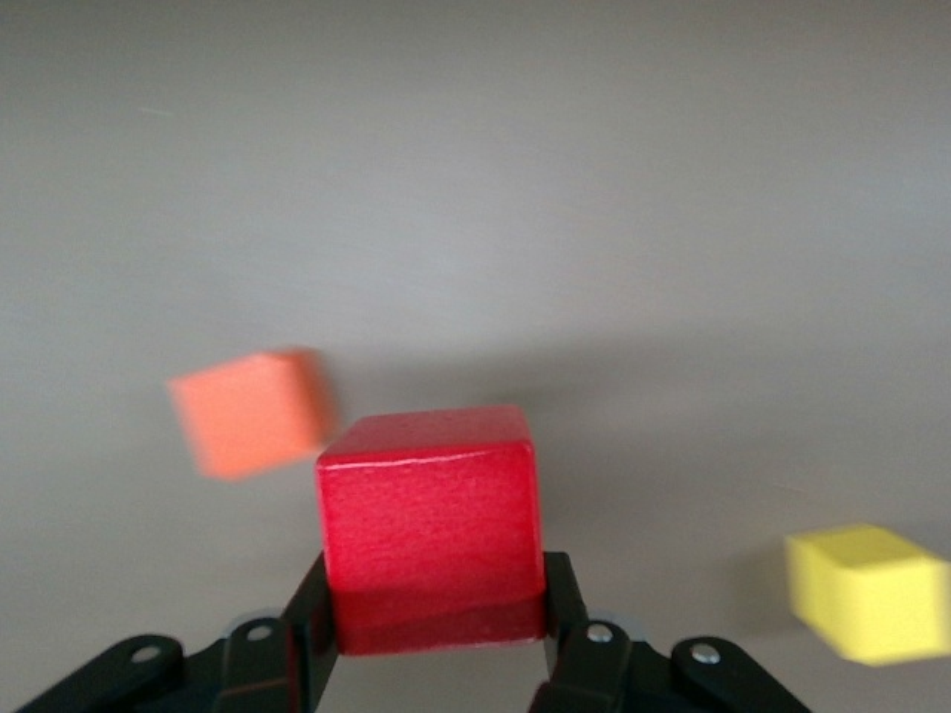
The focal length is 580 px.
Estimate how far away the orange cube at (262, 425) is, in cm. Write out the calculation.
Actual span ~ 5.3 cm
Edges: (242, 358), (274, 466)
Span in the image = sqrt((274 - 242)**2 + (466 - 358)**2) = 113 px
Distance = focal length * actual span / span in the image = 580 * 5.3 / 113 = 27.2 cm
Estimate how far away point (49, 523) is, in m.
0.32
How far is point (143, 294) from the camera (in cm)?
31.0
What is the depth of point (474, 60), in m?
0.30
